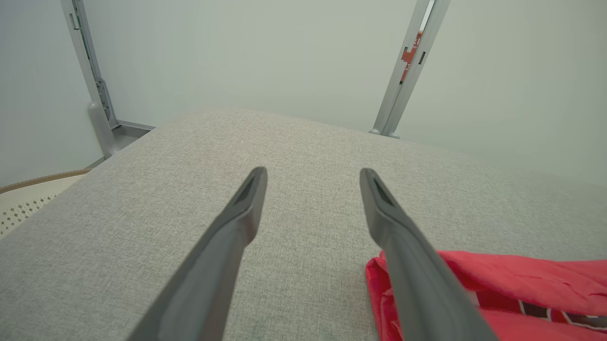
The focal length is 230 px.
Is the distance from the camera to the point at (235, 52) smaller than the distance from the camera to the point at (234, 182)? no
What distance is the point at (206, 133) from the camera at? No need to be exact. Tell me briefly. Around 36 cm.
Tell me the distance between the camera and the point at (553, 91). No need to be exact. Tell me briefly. About 65 cm from the camera.
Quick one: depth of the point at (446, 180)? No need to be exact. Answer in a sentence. The point at (446, 180) sits about 33 cm away.
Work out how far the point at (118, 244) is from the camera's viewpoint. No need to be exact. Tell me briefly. Estimated at 19 cm.
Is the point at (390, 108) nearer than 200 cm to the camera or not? yes
